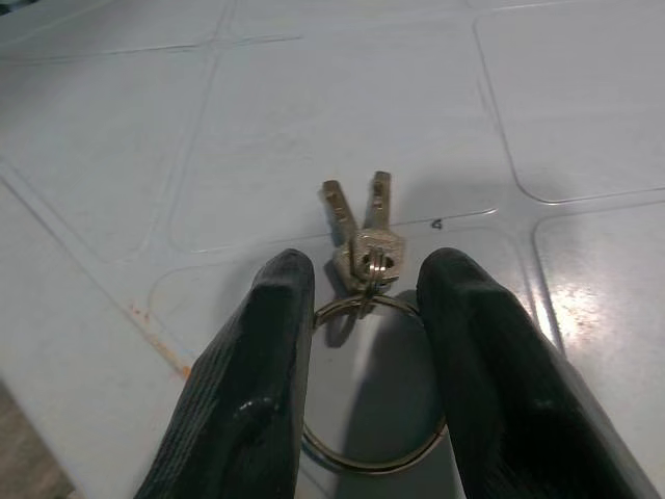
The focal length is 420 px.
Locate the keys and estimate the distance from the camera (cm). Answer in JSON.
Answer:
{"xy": [358, 239], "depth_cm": 11.7}

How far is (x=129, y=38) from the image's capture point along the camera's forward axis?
0.592 ft

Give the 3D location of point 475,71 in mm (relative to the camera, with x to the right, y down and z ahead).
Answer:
(54, -66, 158)

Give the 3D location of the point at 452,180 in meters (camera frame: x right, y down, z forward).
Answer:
(0.036, -0.020, 0.127)

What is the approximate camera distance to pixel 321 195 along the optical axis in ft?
0.413

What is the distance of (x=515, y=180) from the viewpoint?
0.127m

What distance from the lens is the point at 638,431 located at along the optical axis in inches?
3.38

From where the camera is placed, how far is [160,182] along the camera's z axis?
13.2cm

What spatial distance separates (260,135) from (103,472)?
4.10 inches

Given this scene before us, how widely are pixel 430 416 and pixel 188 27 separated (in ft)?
0.603

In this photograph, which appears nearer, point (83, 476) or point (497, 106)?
point (83, 476)

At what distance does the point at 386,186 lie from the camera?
0.406ft

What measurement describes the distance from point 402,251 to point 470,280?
2.7 centimetres

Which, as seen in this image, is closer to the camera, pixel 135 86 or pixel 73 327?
pixel 73 327

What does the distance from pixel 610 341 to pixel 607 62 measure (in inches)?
4.61

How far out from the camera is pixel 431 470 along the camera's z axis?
8.4cm

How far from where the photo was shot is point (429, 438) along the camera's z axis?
0.086 m
